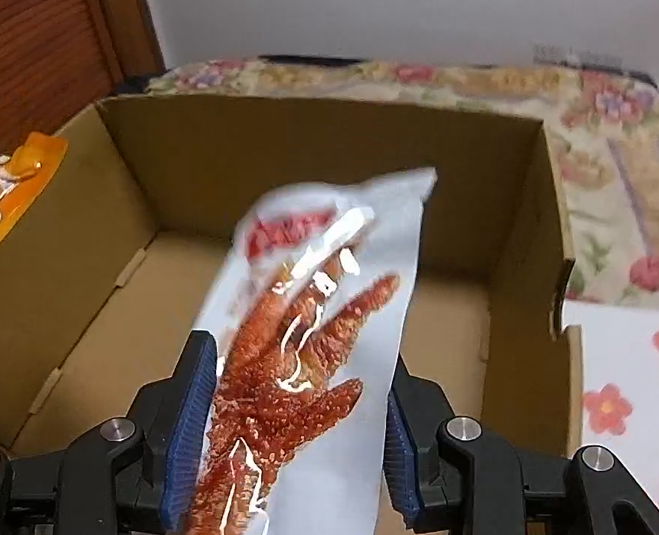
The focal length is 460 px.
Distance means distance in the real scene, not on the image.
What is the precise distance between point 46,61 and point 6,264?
88.3 cm

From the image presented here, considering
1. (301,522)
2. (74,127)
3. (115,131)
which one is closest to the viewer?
(301,522)

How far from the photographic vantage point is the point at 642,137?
0.87 m

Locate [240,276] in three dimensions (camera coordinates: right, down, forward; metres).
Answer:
(-0.025, 0.003, 0.130)

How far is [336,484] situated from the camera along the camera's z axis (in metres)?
0.10

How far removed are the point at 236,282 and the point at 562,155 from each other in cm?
91.3

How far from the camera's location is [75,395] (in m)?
0.26

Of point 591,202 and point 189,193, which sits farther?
point 591,202

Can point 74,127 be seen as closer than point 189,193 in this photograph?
Yes

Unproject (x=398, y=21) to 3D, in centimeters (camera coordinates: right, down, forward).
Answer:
(31.3, -103.7, 174.5)

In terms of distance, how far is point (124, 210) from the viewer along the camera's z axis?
1.079ft

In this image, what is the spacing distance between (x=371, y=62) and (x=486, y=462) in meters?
1.28

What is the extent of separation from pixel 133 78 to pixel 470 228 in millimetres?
1184

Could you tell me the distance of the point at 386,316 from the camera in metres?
0.12

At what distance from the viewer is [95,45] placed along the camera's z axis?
979 mm

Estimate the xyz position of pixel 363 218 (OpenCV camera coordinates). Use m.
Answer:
(0.011, -0.015, 0.142)

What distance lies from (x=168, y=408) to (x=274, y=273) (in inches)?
2.14

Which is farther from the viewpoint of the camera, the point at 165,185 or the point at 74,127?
the point at 165,185

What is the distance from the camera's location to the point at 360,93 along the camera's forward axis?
108.5 cm

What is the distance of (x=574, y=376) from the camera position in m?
0.12

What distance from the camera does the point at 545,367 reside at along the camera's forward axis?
5.83 inches

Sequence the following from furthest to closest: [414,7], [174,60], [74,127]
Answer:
[174,60], [414,7], [74,127]
